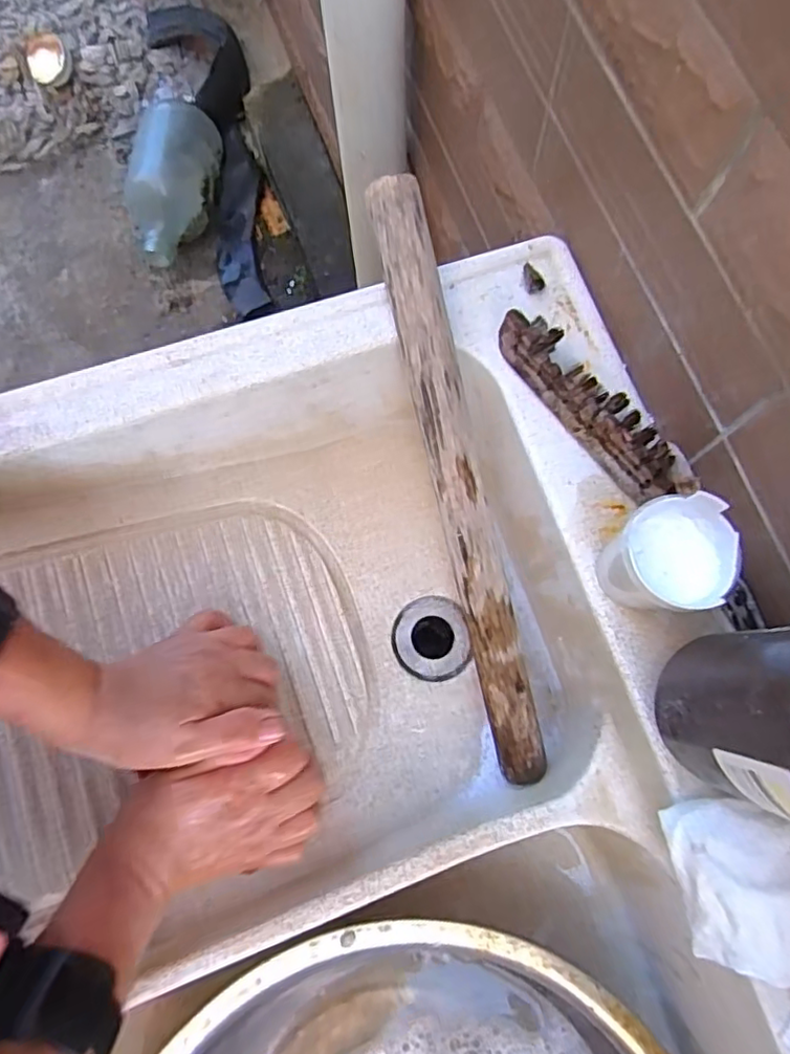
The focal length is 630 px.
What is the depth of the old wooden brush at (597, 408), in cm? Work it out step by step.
Edges: (505, 315), (671, 494)
Real size across the line of sight ≈ 15.1 cm
Size in the image = √((671 - 505)² + (494 - 315)²) = 244 px
Distance from the camera = focal length · real size / size in the image = 630 · 15.1 / 244 = 39.0 cm
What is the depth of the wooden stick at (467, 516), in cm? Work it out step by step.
Edges: (387, 174), (525, 785)
Real size across the line of sight ≈ 40.9 cm
Size in the image = √((525 - 387)² + (785 - 174)²) = 626 px
Distance from the camera = focal length · real size / size in the image = 630 · 40.9 / 626 = 41.2 cm
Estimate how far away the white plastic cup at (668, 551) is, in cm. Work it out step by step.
Edges: (597, 562), (741, 562)
Real size across the line of sight ≈ 8.0 cm
Size in the image = 741 - 597 = 144 px
Distance from the camera = focal length · real size / size in the image = 630 · 8.0 / 144 = 35.0 cm
